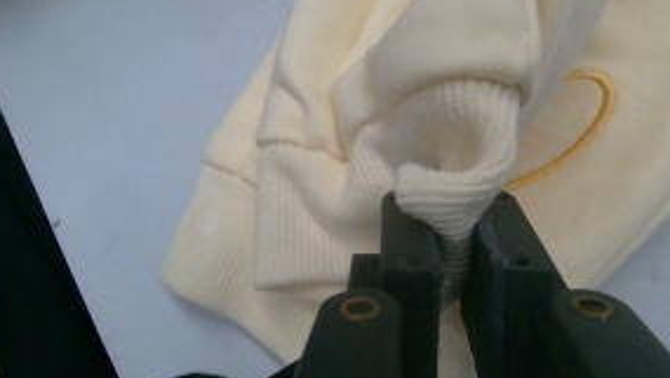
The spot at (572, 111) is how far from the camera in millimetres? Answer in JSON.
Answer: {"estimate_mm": 134}
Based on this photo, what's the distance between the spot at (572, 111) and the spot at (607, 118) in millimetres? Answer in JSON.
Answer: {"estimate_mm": 9}
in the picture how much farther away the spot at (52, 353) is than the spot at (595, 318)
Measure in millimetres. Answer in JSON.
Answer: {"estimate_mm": 174}
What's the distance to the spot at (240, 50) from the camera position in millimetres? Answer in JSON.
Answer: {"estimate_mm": 191}
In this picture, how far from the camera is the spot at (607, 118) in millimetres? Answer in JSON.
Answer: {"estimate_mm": 130}
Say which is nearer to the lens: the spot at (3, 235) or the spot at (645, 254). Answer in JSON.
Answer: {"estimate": "spot at (645, 254)"}
